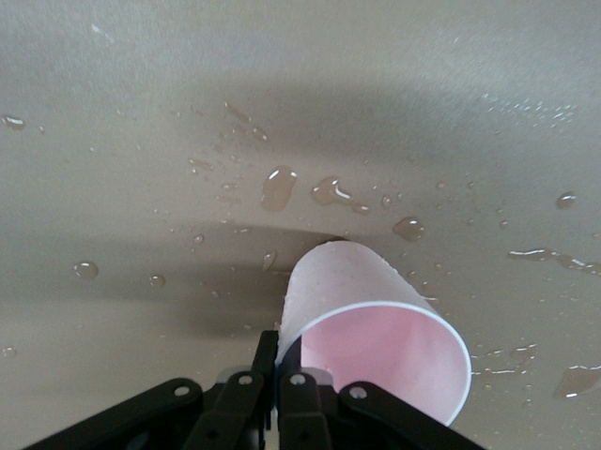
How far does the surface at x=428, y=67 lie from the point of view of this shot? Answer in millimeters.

182 millimetres

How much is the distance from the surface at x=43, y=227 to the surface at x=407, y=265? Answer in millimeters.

205 millimetres

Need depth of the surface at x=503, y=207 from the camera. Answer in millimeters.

219 millimetres

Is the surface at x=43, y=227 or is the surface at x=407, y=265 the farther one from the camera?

the surface at x=407, y=265

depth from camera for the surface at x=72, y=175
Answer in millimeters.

180 millimetres

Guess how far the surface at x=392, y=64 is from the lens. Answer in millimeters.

179 millimetres

